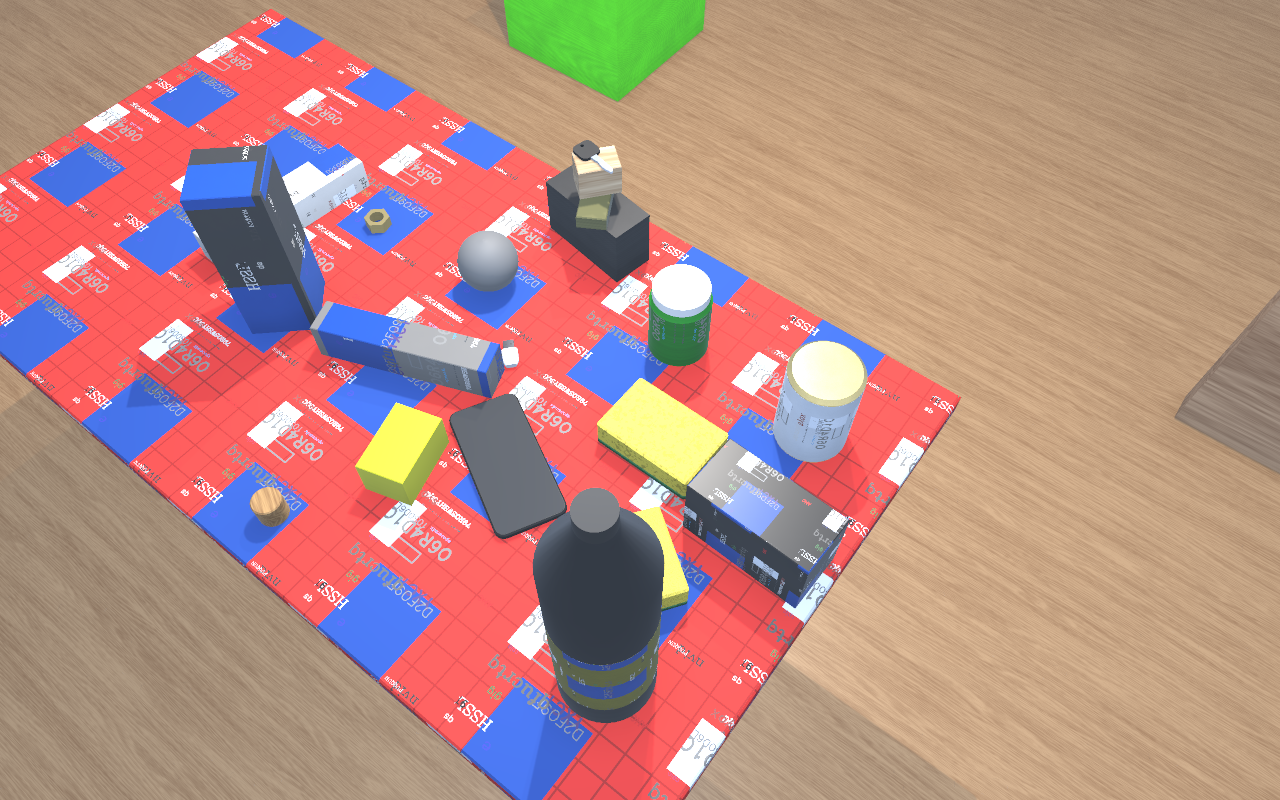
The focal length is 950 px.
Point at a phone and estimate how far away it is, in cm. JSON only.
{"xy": [507, 466], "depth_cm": 92.8}
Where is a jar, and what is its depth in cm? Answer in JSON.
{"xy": [679, 315], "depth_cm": 93.1}
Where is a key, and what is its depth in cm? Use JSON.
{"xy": [591, 153], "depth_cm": 99.6}
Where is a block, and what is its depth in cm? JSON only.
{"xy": [597, 244], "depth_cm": 104.9}
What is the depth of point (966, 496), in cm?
163.3
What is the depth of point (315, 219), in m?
1.12
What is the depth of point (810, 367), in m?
0.87
